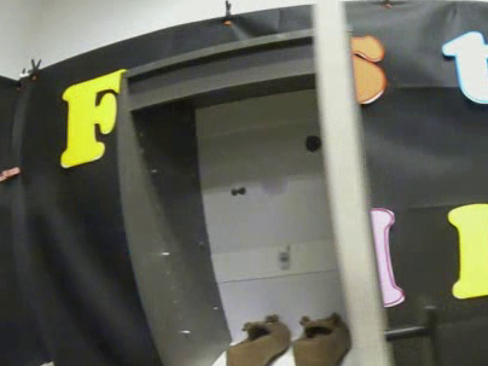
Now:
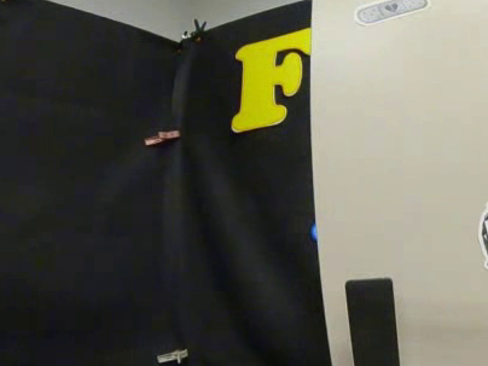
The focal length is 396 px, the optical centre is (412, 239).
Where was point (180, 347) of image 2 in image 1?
[47, 360]
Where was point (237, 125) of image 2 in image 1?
[65, 161]
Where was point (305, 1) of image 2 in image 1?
[122, 43]
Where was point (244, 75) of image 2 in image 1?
[70, 115]
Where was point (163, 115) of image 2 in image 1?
[6, 153]
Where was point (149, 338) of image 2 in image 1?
[22, 355]
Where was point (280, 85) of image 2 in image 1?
[98, 123]
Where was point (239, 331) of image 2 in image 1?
[87, 341]
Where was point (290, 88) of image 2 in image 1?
[106, 127]
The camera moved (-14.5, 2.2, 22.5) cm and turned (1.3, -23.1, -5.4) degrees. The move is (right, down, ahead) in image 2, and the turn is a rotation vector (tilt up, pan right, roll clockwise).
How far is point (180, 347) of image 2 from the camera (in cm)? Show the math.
Match in image 1: (47, 360)
Lens distortion: too large to triangulate
Estimated depth ≈ 96.3 cm
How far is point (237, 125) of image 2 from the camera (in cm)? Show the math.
Match in image 1: (65, 161)
Lens distortion: too large to triangulate
Estimated depth ≈ 97.0 cm
